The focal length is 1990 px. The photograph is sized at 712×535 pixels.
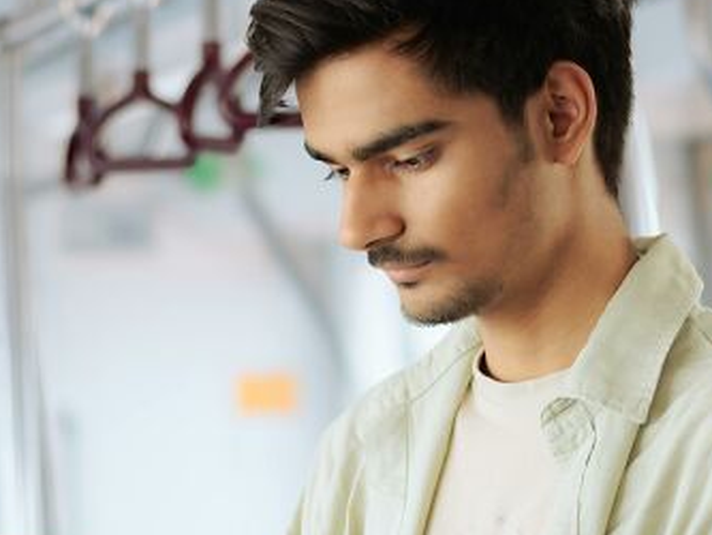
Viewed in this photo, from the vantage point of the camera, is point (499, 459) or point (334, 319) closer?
point (499, 459)

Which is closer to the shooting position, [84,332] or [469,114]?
[469,114]

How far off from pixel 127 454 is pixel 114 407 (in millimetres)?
176

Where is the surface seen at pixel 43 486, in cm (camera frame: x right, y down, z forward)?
(-44, 31, 283)

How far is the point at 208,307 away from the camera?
732 centimetres

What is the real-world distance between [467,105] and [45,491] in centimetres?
149

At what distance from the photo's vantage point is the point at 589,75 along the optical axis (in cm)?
157

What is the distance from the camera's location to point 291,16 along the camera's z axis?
5.02 feet

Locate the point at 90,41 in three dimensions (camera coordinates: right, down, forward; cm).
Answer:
(-38, -33, 288)

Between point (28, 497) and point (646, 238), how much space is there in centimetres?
143

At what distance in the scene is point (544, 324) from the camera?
5.29 ft

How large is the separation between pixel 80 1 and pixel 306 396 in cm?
461

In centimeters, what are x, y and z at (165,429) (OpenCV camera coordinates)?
(-69, 58, 718)

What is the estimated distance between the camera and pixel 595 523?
1.49m

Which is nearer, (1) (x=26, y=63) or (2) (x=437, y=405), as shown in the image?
(2) (x=437, y=405)

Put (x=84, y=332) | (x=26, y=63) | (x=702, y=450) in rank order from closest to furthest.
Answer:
(x=702, y=450) → (x=26, y=63) → (x=84, y=332)

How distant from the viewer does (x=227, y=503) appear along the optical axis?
7.20 m

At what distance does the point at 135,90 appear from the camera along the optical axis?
2.76m

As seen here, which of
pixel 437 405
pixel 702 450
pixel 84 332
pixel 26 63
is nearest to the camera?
pixel 702 450

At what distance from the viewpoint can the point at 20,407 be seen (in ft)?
9.36

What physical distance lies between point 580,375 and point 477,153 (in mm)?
188

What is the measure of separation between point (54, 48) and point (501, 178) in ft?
13.5

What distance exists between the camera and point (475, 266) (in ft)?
5.00
